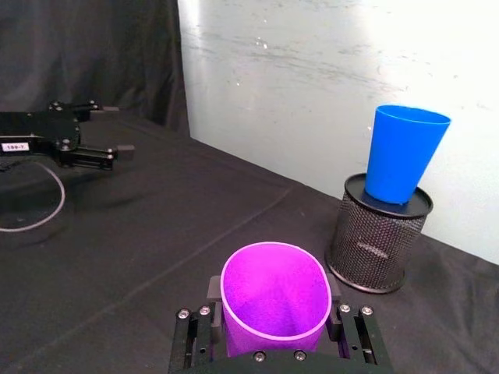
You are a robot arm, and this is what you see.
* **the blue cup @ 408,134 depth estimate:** 0.255 metres
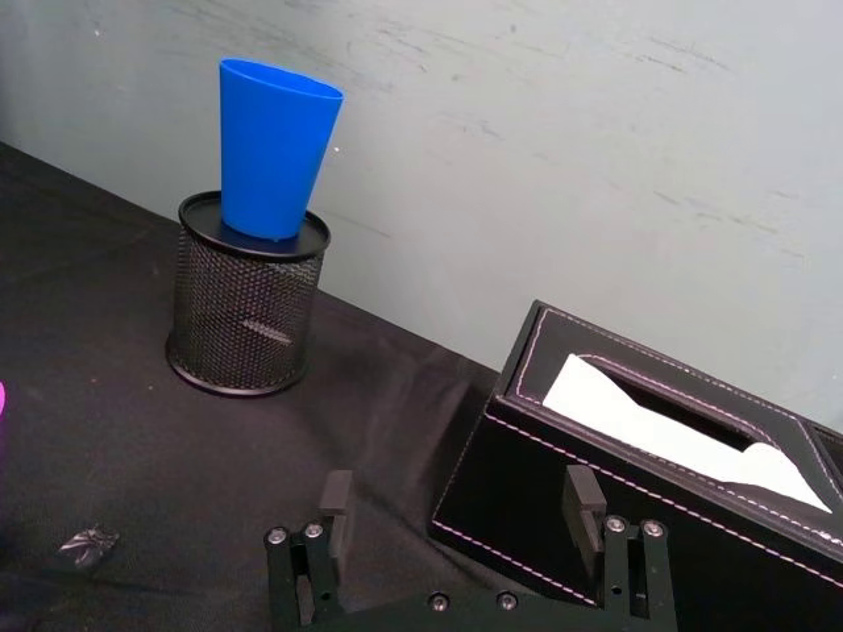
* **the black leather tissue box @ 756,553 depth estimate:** 0.212 metres
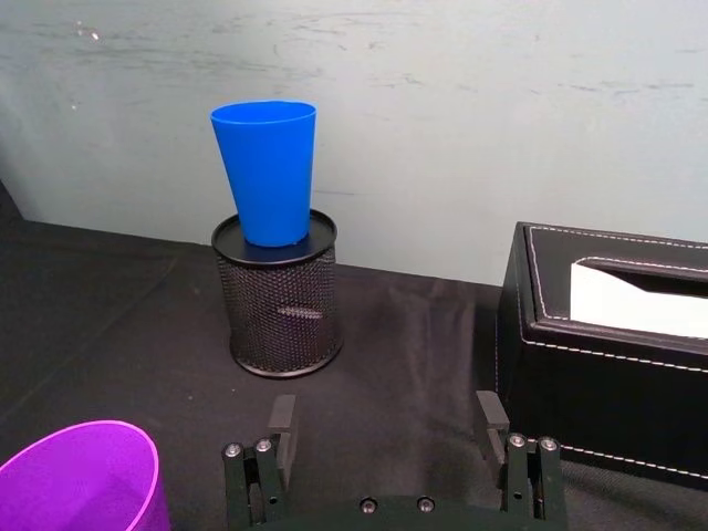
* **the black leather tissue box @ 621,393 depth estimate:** 0.223 metres
